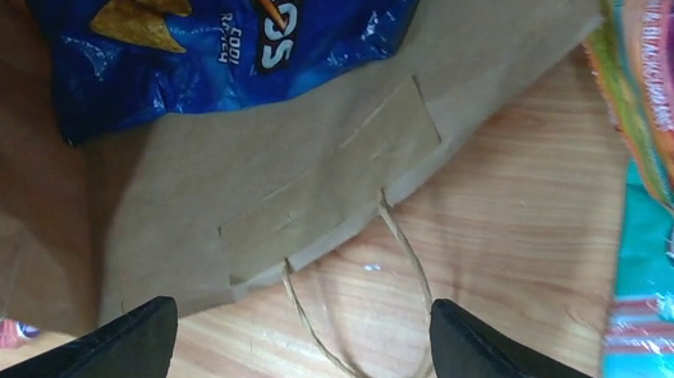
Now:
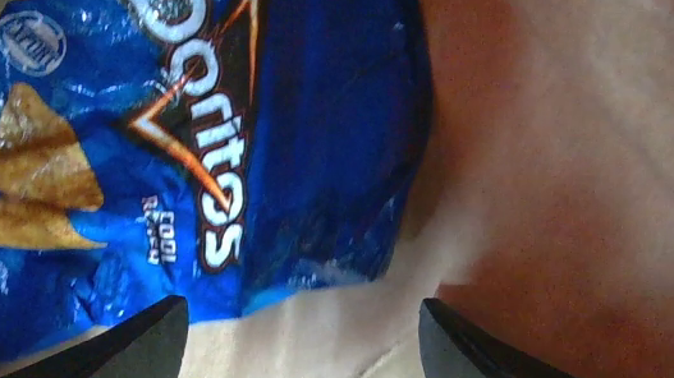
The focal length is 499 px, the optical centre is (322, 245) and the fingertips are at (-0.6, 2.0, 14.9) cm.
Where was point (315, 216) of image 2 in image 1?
[350, 25]
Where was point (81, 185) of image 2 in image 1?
out of view
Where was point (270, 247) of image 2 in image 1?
[313, 48]
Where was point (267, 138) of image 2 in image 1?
out of view
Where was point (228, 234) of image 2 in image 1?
[281, 46]
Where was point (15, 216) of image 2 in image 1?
[125, 12]
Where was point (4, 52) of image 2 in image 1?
out of view
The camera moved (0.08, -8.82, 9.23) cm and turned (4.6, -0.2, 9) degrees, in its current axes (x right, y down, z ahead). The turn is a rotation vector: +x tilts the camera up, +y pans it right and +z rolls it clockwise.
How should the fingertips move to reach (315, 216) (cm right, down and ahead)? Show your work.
In image 1: (350, 25)
Lens distortion: small
Corrected for the turn = (350, 25) rotated by (-4.6, 0.2, -9) degrees = (320, 69)
Parallax in y = 69 - 216 = -147 px
Pixels from centre = 69 - 245 = -176 px
Depth = (focal length * move down - pixels from centre * move ahead) / parallax = (499 * (-8.82) - (-176) * 9.23) / (-147) = (-4401.18 - (-1624.48)) / (-147) = -2776.7 / (-147) = 18.9 cm
Right of the camera = (x - centre x) * depth / focal length = (315 - 322) * 18.9 / 499 = -0.3 cm
Down from the camera = (y - centre y) * depth / focal length = (216 - 245) * 18.9 / 499 = -1.1 cm
From the fingertips = (right, down, depth) - fingertips = (-0.3, -1.1, 18.9) - (-0.6, 2.0, 14.9) = (0.3, -3.1, 4.0) cm
If I closed now, would that point be between the fingertips? no
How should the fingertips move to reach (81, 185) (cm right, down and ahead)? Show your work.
In image 1: out of view, so can't triangulate
Estimated depth: about 23.7 cm
Right of the camera: about -11.6 cm
Down from the camera: about -2.9 cm
From the fingertips = (right, down, depth) - fingertips = (-11.6, -2.9, 23.7) - (-0.6, 2.0, 14.9) = (-11.0, -4.9, 8.8) cm
If I closed now, would that point be between the fingertips? no
